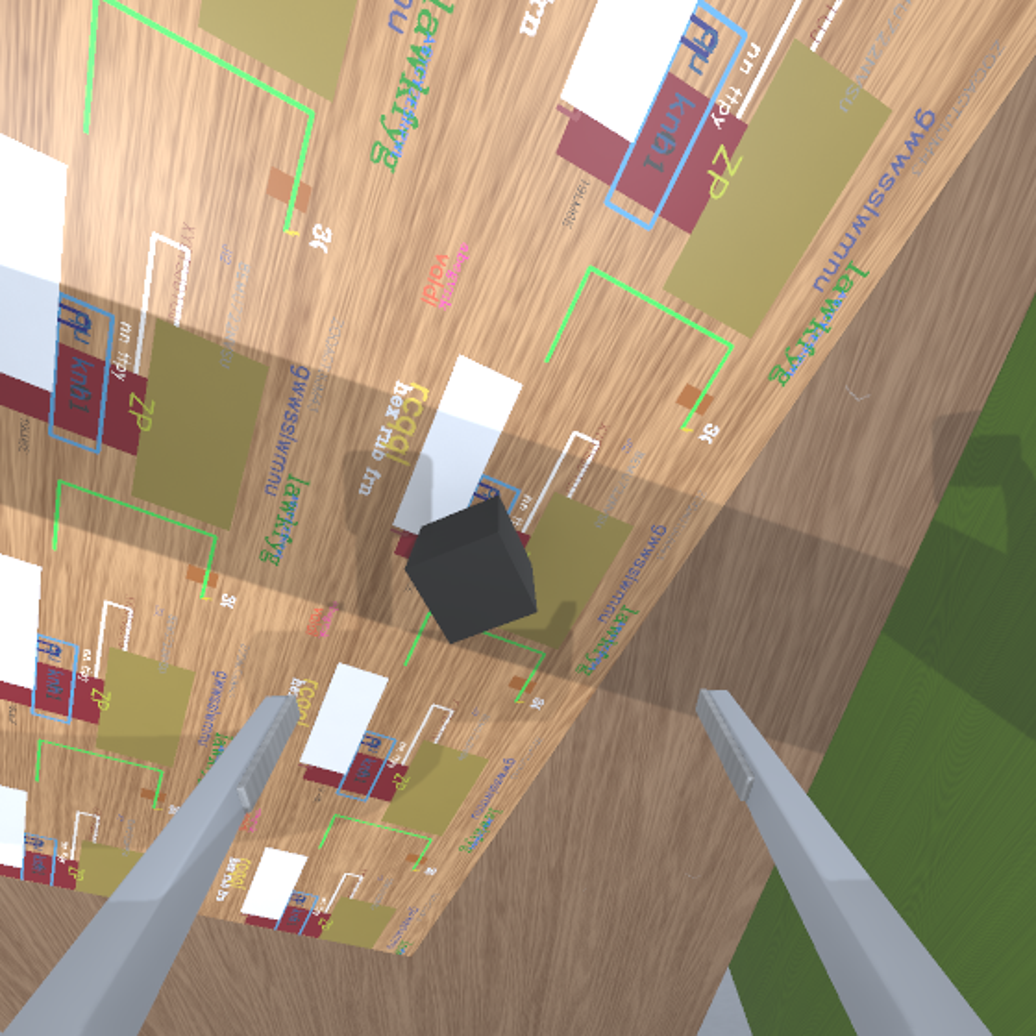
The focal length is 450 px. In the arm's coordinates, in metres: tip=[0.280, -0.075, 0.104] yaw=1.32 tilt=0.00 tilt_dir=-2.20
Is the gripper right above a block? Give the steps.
Block: at (472, 570)
Where the gripper would land: (501, 576)
Gap right in the image ~ -0.011 m
Gap up in the image ~ 0.002 m
Image right, in the arm's axes = (cos(yaw), sin(yaw)) = (cos(1.32), sin(1.32)) = (0.248, 0.969)
Image up, in the arm's axes = (-sin(yaw), cos(yaw)) = (-0.969, 0.248)
Move = gap right * image right + gap up * image up = -0.011 * (0.248, 0.969) + 0.002 * (-0.969, 0.248) = (-0.005, -0.010) m
New position = tip + move = (0.280, -0.075) + (-0.005, -0.010) = (0.275, -0.085) m
Length of the move = sqrt((-0.005)**2 + (-0.010)**2) = 0.011 m
Lined up (within 0.02 m)? 0.011 < 0.02, so yes
